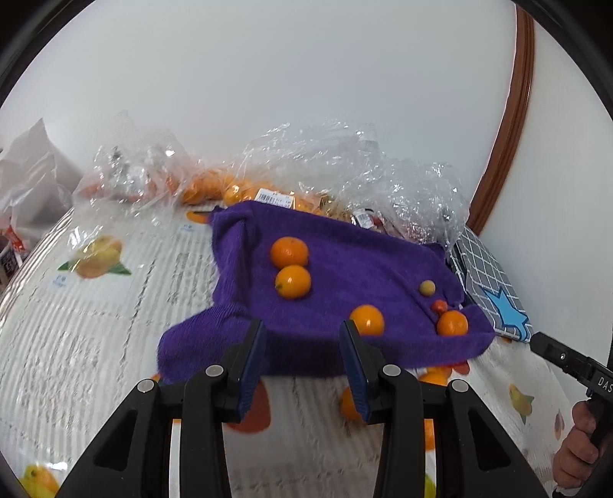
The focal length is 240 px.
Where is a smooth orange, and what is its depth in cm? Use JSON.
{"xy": [292, 282], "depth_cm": 20.8}
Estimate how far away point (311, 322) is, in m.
0.205
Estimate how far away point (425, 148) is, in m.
0.475
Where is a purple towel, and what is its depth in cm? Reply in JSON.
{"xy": [356, 267], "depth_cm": 31.2}
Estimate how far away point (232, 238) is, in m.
0.218
